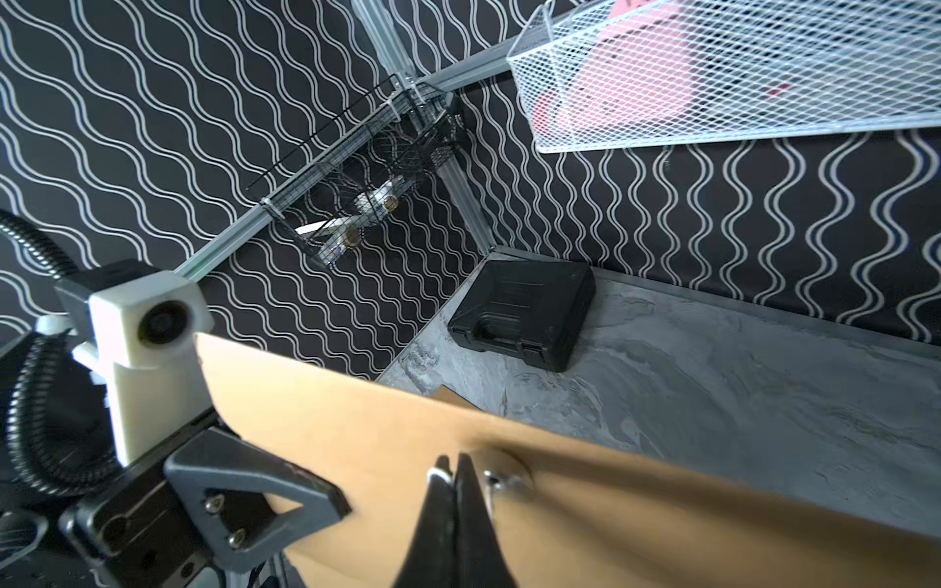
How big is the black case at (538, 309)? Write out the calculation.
Real size ~ 23.0 cm
Endpoints: (469, 290), (582, 321)
Size in pixels = sqrt((582 - 469)**2 + (321 - 290)**2) = 117 px
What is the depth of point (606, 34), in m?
0.301
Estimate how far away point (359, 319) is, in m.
0.753
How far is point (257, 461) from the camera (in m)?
0.145
